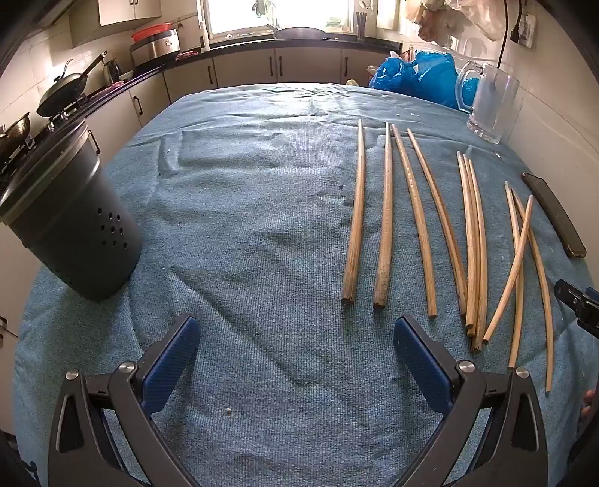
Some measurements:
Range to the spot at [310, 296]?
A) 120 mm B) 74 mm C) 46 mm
A)
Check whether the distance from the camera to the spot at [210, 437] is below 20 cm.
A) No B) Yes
B)
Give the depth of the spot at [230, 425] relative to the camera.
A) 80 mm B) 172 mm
A)
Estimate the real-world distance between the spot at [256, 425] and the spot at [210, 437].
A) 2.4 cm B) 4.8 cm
A)
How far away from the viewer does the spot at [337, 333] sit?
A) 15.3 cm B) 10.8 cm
B)
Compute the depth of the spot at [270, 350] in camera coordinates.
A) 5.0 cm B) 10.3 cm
B)
